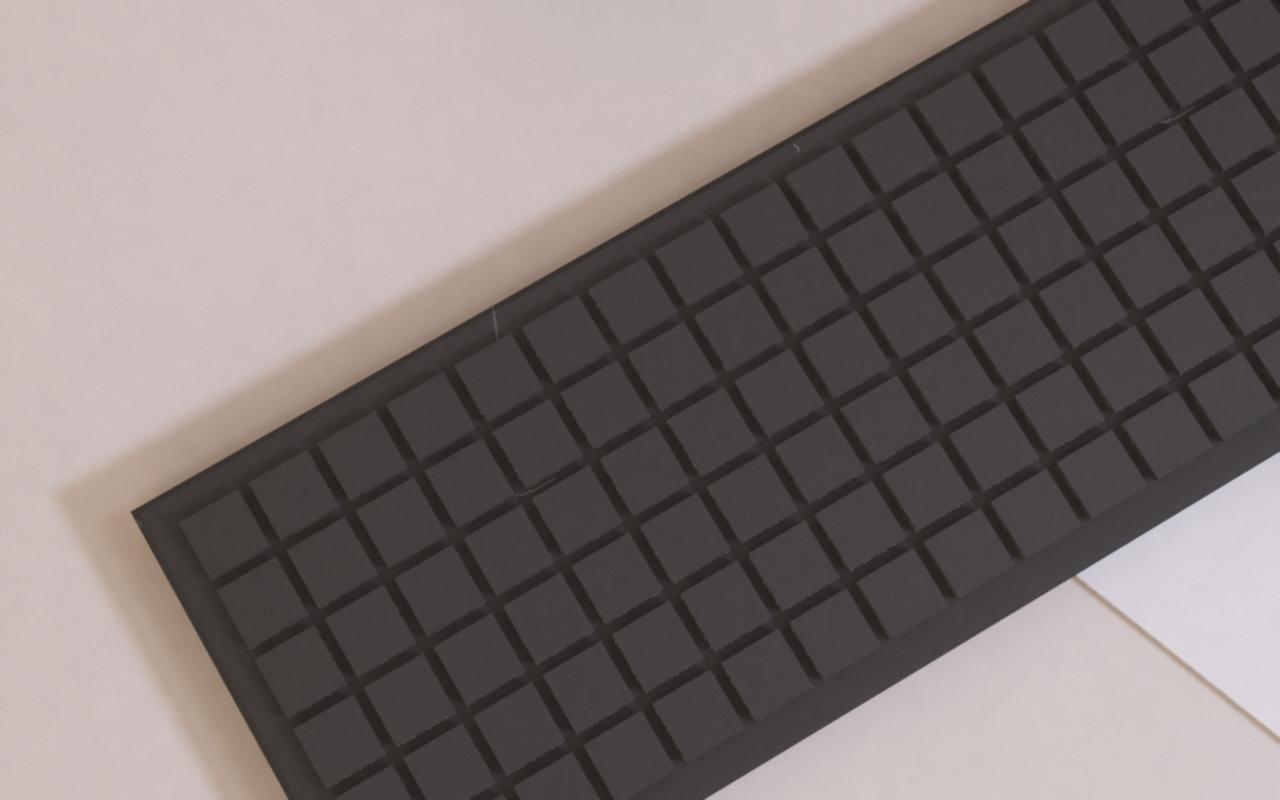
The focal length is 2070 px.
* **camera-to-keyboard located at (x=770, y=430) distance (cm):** 50
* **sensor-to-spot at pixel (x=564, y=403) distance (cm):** 51
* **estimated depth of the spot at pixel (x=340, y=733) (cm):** 49
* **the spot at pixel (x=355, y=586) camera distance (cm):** 50
